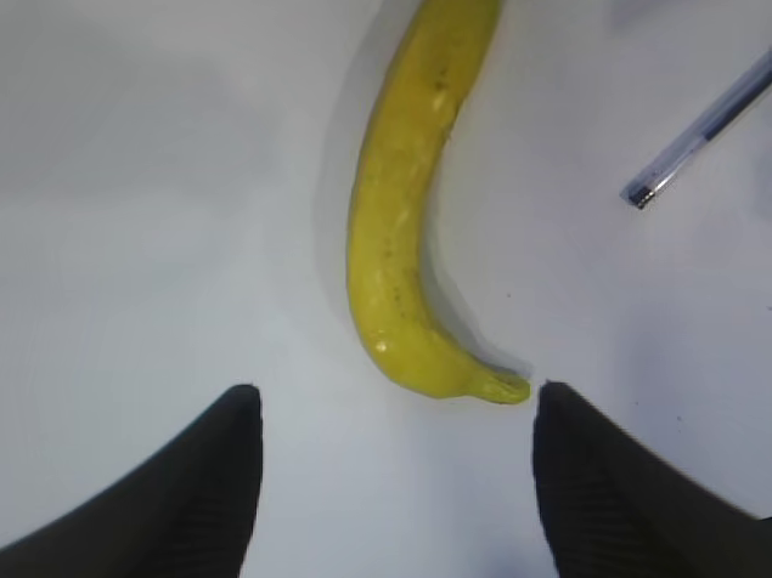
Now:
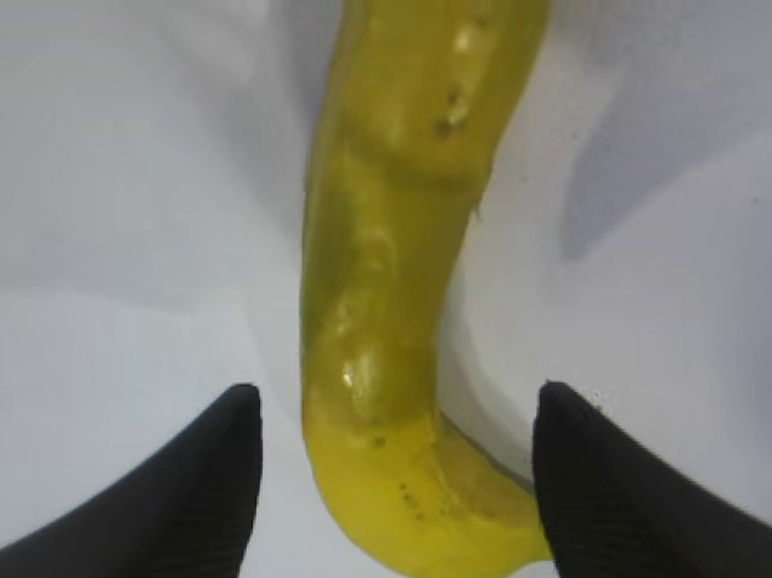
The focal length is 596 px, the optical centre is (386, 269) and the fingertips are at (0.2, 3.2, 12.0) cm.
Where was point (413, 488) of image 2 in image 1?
[401, 292]
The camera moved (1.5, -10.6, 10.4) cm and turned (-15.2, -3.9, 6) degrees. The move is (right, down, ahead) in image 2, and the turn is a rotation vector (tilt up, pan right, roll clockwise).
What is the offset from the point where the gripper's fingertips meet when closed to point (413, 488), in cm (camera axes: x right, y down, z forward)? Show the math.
Same point in image 1: (401, 292)
Lens distortion: small
Without the rotation = (401, 292) rotated by (15.2, 3.9, -6) degrees = (437, 128)
Parallax in y = 128 - 488 = -360 px
Pixels from centre = 128 - 269 = -141 px
Depth = (focal length * move down - pixels from centre * move ahead) / parallax = (596 * (-10.6) - (-141) * 10.4) / (-360) = (-6317.6 - (-1466.4)) / (-360) = -4851.2 / (-360) = 13.5 cm
Right of the camera = (x - centre x) * depth / focal length = (413 - 386) * 13.5 / 596 = 0.6 cm
Down from the camera = (y - centre y) * depth / focal length = (488 - 269) * 13.5 / 596 = 5.0 cm
Offset = (right, down, depth) - fingertips = (0.6, 5.0, 13.5) - (0.2, 3.2, 12.0) = (0.4, 1.8, 1.5) cm
If I closed now, would that point be between the fingertips? no
